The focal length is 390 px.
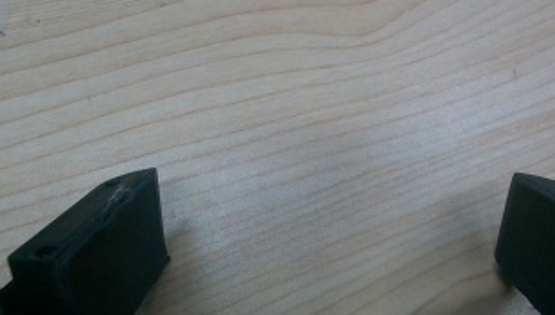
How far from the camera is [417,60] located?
0.418ft

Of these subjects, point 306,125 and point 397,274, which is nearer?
point 397,274

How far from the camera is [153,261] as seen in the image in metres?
0.086

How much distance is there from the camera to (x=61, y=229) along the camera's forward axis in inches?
2.51

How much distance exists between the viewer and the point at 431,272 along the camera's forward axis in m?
0.094

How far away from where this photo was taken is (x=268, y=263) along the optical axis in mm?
97

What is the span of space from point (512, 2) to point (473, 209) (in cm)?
8.5

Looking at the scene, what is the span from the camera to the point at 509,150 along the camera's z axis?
0.361 ft

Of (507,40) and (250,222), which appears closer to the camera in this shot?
(250,222)

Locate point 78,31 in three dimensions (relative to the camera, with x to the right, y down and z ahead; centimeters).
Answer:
(-6.8, -4.3, 13.9)

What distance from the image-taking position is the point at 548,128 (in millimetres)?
113

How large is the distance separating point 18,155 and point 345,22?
111mm

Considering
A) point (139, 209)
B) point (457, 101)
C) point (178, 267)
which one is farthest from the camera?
point (457, 101)

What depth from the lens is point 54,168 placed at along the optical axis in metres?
0.113

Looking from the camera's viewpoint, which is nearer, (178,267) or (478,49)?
(178,267)

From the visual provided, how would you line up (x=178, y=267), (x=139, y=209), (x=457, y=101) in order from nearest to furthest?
(x=139, y=209)
(x=178, y=267)
(x=457, y=101)

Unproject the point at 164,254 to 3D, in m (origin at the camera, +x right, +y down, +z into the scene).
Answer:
(-0.028, 0.024, 0.097)

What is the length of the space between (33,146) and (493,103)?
13.9 centimetres

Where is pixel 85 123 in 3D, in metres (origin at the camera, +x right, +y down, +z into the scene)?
(-0.058, -0.010, 0.120)

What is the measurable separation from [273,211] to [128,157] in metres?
0.045

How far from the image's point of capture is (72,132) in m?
0.119

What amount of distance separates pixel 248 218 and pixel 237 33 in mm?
67

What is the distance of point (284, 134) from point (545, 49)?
93 millimetres
